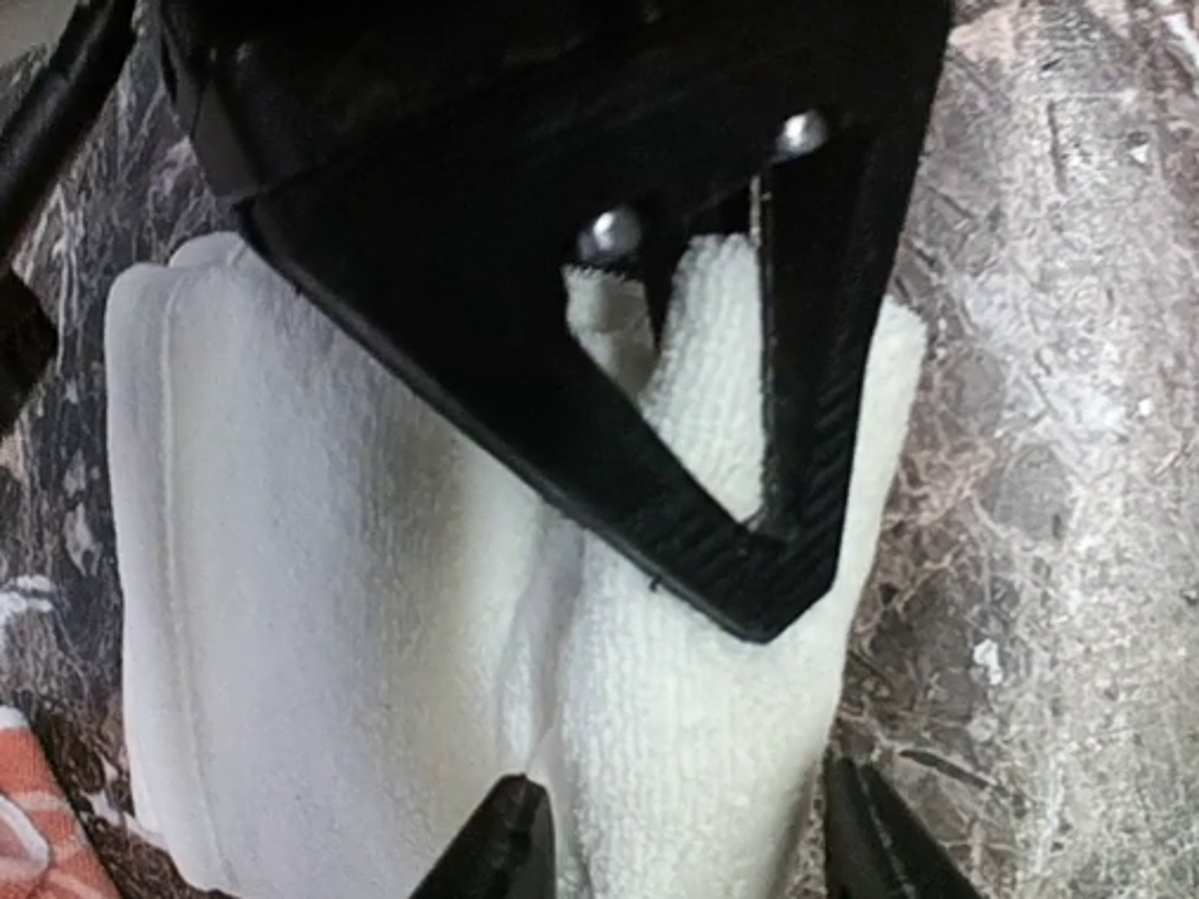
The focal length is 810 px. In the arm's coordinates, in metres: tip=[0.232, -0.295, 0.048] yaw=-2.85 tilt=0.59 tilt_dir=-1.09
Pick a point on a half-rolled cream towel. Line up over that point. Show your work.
Half-rolled cream towel: pixel (367, 632)
Spot straight below the gripper: (690, 806)
Gap right in the picture ≈ -0.060 m
Gap up in the picture ≈ 0.017 m
Picture right, in the arm's axes = (cos(yaw), sin(yaw)) = (cos(-2.85), sin(-2.85)) = (-0.958, -0.287)
Picture up, in the arm's axes = (-sin(yaw), cos(yaw)) = (0.287, -0.958)
Move = gap right × picture right + gap up × picture up = -0.060 × (-0.958, -0.287) + 0.017 × (0.287, -0.958) = (0.062, 0.001) m
Goal = tip + move = (0.232, -0.295) + (0.062, 0.001) = (0.294, -0.294) m
Length of the move = √(0.062² + 0.001²) = 0.062 m
Lined up already (within 0.02 m)? 0.062 ≥ 0.02, so no
